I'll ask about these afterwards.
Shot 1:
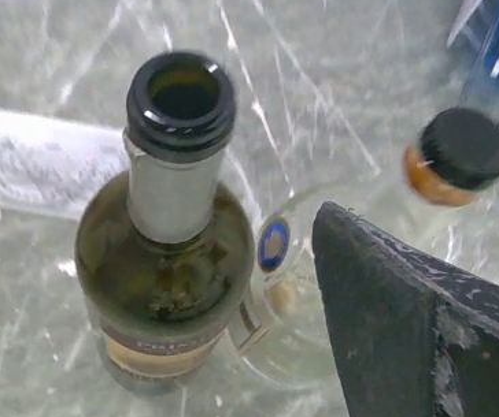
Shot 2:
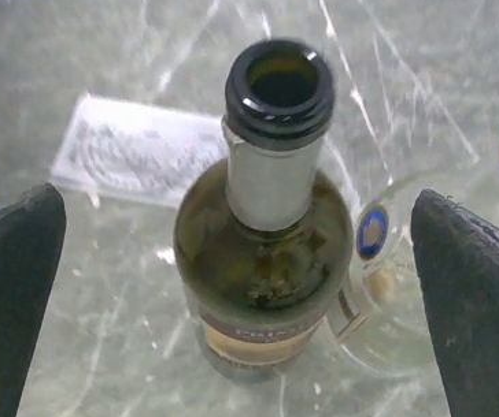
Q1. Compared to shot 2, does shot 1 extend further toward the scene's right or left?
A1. right

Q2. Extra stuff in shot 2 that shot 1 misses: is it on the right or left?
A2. left

